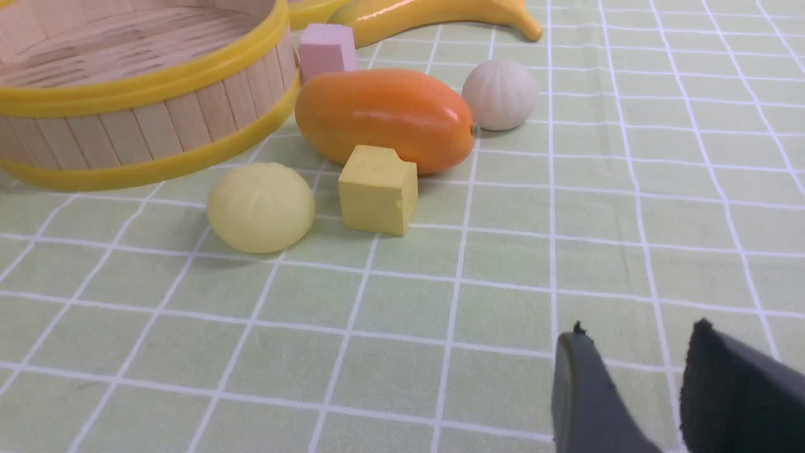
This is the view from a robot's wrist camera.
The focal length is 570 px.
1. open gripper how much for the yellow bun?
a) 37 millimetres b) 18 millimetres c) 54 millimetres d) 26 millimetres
c) 54 millimetres
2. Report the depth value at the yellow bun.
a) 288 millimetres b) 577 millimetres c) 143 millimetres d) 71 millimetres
a) 288 millimetres
